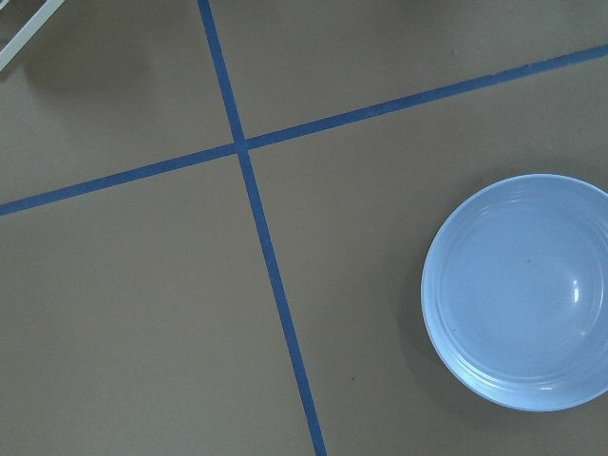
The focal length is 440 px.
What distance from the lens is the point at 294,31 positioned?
0.395 meters

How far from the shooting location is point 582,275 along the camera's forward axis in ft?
1.240

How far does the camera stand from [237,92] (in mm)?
395

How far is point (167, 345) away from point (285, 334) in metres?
0.106

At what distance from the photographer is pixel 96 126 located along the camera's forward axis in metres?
0.394

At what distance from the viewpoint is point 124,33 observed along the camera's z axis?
1.290ft

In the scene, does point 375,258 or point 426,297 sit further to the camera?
point 375,258

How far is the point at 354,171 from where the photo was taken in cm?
39.7

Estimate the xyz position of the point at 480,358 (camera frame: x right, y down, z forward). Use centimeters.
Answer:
(14.9, 10.9, 37.5)

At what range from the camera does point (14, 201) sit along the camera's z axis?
1.290ft

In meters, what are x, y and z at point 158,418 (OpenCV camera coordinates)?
(-0.131, 0.168, 0.395)

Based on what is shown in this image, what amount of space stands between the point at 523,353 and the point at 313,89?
29.4 cm

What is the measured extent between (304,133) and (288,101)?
0.106 ft

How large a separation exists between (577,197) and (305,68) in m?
0.256

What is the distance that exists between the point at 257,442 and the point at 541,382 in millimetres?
250

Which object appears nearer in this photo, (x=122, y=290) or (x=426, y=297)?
(x=426, y=297)

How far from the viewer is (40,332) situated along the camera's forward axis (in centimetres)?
39.6

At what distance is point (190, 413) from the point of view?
39.5 cm

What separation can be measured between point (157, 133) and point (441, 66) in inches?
10.30

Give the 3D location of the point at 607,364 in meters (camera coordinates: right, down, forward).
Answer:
(0.254, 0.112, 0.368)
